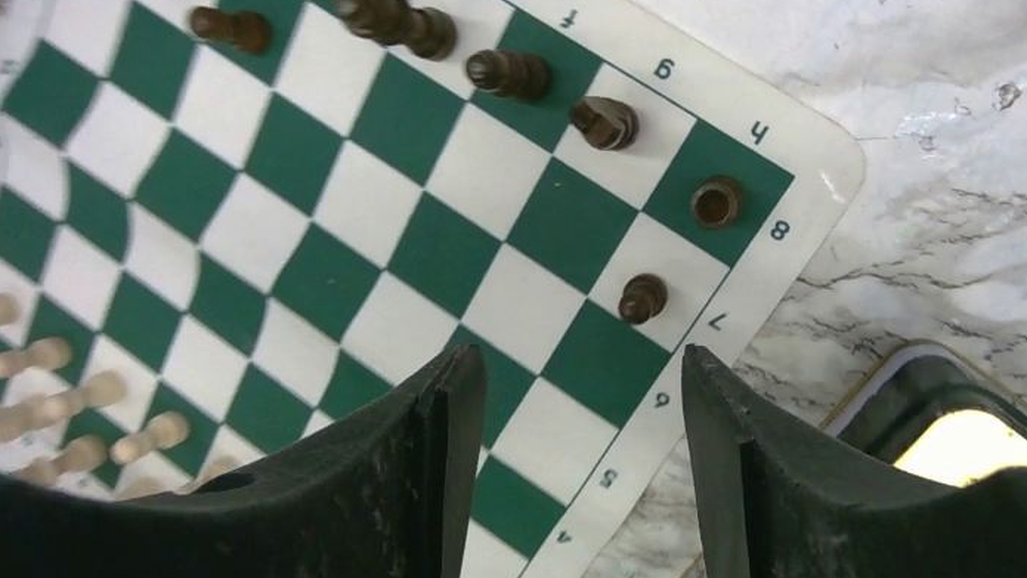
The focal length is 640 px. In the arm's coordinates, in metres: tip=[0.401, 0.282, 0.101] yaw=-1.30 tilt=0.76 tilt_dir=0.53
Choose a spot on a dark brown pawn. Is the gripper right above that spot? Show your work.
Dark brown pawn: pixel (237, 28)
Going straight down, the gripper lands at: (636, 305)
Error right in the image ≈ -0.148 m
Error up in the image ≈ 0.098 m
Image right, in the arm's axes = (cos(yaw), sin(yaw)) = (cos(-1.30), sin(-1.30)) = (0.267, -0.964)
Image up, in the arm's axes = (-sin(yaw), cos(yaw)) = (0.964, 0.267)
Move = error right · image right + error up · image up = -0.148 · (0.267, -0.964) + 0.098 · (0.964, 0.267) = (0.055, 0.169) m
Goal = tip + move = (0.401, 0.282) + (0.055, 0.169) = (0.456, 0.451) m
Length of the move = √(0.055² + 0.169²) = 0.178 m
Lined up (within 0.02 m)? 0.178 ≥ 0.02, so no
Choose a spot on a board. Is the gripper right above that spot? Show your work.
Board: pixel (275, 221)
Going straight down, the gripper lands at: (636, 305)
Error right in the image ≈ -0.152 m
Error up in the image ≈ 0.028 m
Image right, in the arm's axes = (cos(yaw), sin(yaw)) = (cos(-1.30), sin(-1.30)) = (0.267, -0.964)
Image up, in the arm's axes = (-sin(yaw), cos(yaw)) = (0.964, 0.267)
Move = error right · image right + error up · image up = -0.152 · (0.267, -0.964) + 0.028 · (0.964, 0.267) = (-0.014, 0.154) m
Goal = tip + move = (0.401, 0.282) + (-0.014, 0.154) = (0.387, 0.436) m
Length of the move = √((-0.014)² + 0.154²) = 0.155 m
Lined up (within 0.02 m)? 0.155 ≥ 0.02, so no
